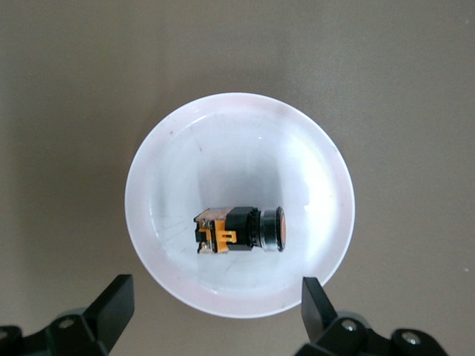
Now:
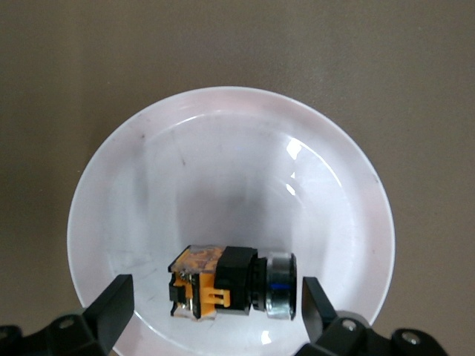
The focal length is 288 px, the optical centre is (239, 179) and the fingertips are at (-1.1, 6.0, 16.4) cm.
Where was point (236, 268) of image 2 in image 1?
[239, 216]
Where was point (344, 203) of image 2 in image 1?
[318, 170]
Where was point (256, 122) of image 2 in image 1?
[249, 116]
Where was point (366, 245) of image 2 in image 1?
[336, 201]
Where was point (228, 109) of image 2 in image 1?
[229, 109]
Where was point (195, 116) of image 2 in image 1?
[206, 115]
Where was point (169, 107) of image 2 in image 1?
[188, 110]
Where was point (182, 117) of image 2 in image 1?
[197, 117]
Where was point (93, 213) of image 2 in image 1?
[140, 190]
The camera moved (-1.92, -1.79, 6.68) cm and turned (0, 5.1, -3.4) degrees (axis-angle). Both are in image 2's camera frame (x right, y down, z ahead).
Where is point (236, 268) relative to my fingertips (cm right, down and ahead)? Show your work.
In image 1: (239, 216)
Lens distortion: small
Without the rotation = (239, 216) rotated by (0, -5.1, 3.4) degrees = (211, 215)
Parallax in y = 215 - 268 = -53 px
Pixels from centre = 215 - 179 = 36 px
Depth = (focal length × move down - pixels from centre × move ahead) / parallax = (288 × (-1.79) - 36 × 6.68) / (-53) = (-515.52 - 240.48) / (-53) = -756 / (-53) = 14.3 cm
Right of the camera = (x - centre x) × depth / focal length = (236 - 239) × 14.3 / 288 = -0.1 cm
Down from the camera = (y - centre y) × depth / focal length = (268 - 179) × 14.3 / 288 = 4.4 cm
From the fingertips = (right, down, depth) - fingertips = (-0.1, 4.4, 14.3) - (-1.1, 6.0, 16.4) = (1.0, -1.6, -2.1) cm
Between the fingers? maybe
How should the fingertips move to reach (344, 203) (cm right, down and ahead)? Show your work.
In image 1: (318, 170)
Lens distortion: small
Without the rotation = (318, 170) rotated by (0, -5.1, 3.4) degrees = (291, 174)
Parallax in x = 291 - 344 = -53 px
Pixels from centre = 291 - 239 = 52 px
Depth = (focal length × move right - pixels from centre × move ahead) / parallax = (288 × (-1.92) - 52 × 6.68) / (-53) = (-552.96 - 347.36) / (-53) = -900.32 / (-53) = 17.0 cm
Right of the camera = (x - centre x) × depth / focal length = (344 - 239) × 17.0 / 288 = 6.2 cm
Down from the camera = (y - centre y) × depth / focal length = (203 - 179) × 17.0 / 288 = 1.4 cm
From the fingertips = (right, down, depth) - fingertips = (6.2, 1.4, 17.0) - (-1.1, 6.0, 16.4) = (7.3, -4.6, 0.6) cm
Between the fingers? no
